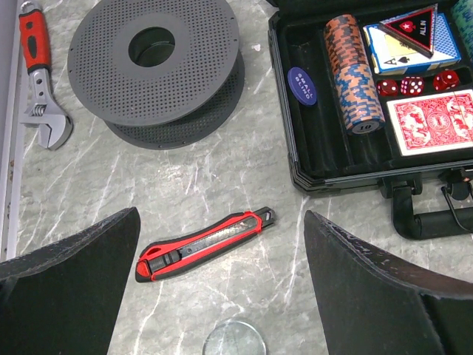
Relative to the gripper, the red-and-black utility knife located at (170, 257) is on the left.
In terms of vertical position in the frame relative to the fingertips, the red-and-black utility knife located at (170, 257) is further down.
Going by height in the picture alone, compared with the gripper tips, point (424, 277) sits lower.
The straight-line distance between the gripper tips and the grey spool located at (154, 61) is 12 inches.
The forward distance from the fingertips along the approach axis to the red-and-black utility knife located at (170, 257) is 3 inches.
